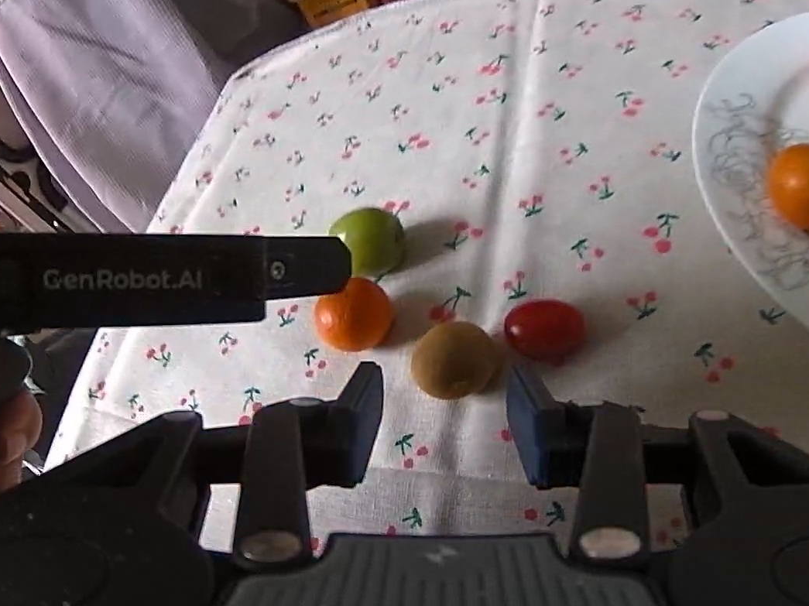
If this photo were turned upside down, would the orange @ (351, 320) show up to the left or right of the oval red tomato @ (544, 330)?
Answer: right
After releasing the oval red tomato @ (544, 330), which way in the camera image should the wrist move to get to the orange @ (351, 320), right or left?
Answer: left
